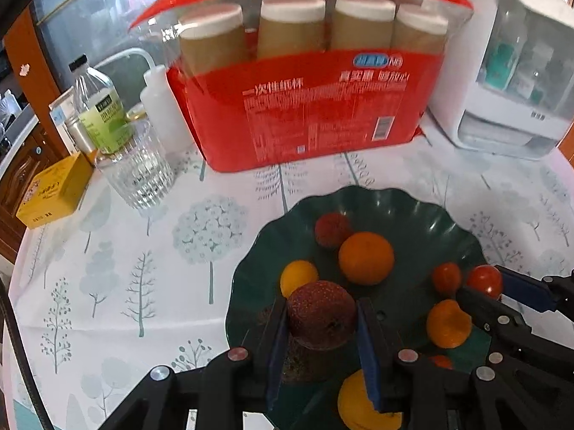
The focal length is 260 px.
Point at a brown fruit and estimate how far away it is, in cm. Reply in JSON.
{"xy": [323, 312], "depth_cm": 10.1}
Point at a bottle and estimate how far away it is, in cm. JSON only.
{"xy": [158, 99], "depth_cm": 24.9}
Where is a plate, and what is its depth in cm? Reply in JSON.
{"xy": [424, 237], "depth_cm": 24.0}
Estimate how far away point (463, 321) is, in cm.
17.4
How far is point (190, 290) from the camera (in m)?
0.225
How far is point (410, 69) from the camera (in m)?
0.207
